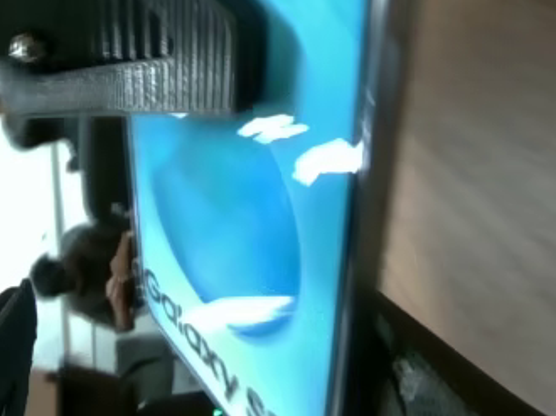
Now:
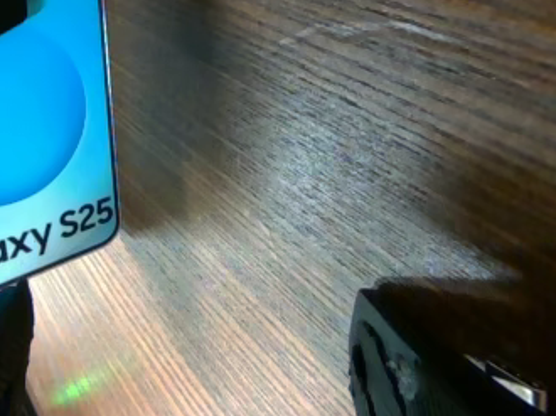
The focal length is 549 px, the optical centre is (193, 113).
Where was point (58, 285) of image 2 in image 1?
hidden
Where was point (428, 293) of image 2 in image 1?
out of view
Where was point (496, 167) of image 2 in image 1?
out of view
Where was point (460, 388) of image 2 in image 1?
on the gripper
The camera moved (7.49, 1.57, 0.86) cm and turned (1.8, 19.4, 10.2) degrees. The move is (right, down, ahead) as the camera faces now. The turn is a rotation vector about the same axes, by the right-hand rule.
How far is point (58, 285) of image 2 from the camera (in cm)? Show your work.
Same point in image 1: hidden, so can't triangulate
Depth ≈ 26.5 cm
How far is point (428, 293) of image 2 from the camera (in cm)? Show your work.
Same point in image 1: out of view, so can't triangulate
Depth ≈ 8.4 cm
